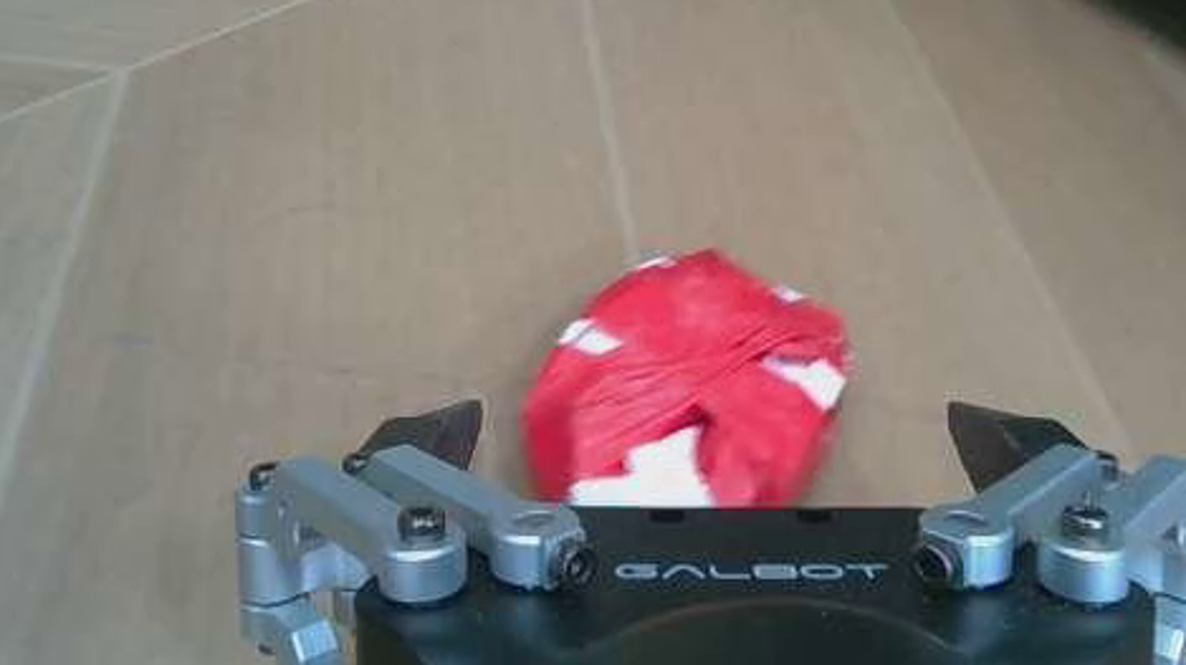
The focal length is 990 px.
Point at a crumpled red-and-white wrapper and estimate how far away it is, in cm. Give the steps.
Pixel: (684, 398)
Opposite edges: (540, 374), (846, 383)
Span in the image = sqrt((846 - 540)**2 + (383 - 374)**2) = 306 px
True span ~ 7.1 cm
Distance from the camera = focal length * true span / span in the image = 990 * 7.1 / 306 = 23.0 cm
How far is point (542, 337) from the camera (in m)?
0.253
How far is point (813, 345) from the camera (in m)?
0.234
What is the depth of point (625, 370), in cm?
21.9
